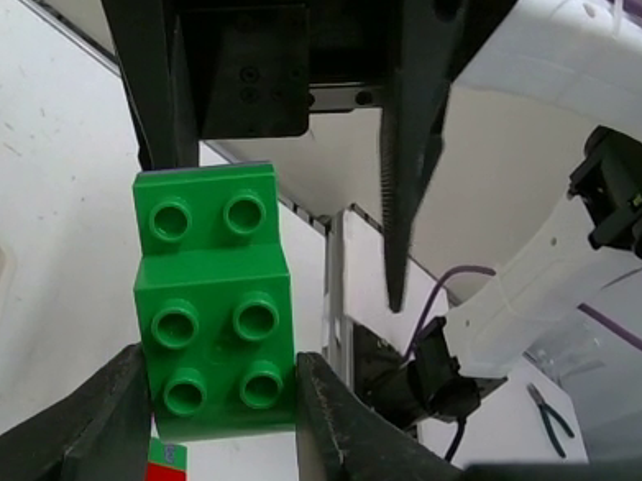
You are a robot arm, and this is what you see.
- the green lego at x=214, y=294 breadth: 31 millimeters
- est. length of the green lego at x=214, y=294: 59 millimeters
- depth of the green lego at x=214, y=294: 131 millimeters
